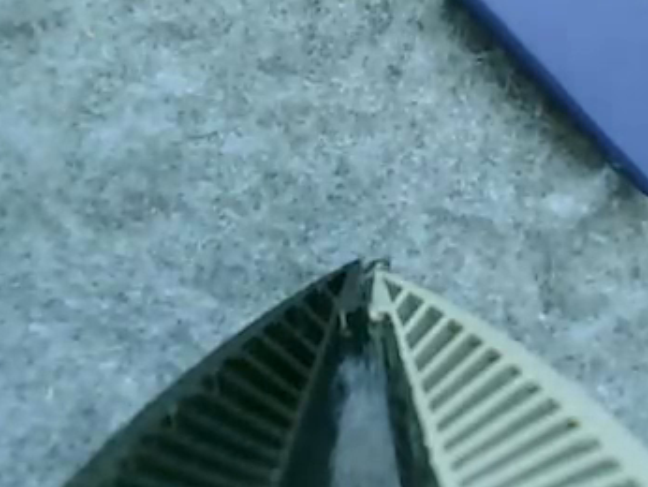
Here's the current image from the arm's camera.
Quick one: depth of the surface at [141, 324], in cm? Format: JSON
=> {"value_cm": 13.6}
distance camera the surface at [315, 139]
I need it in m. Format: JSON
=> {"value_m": 0.132}
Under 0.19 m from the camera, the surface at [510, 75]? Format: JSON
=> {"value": true}
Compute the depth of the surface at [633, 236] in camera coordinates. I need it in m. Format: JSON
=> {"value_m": 0.129}
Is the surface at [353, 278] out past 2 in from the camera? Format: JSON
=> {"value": true}
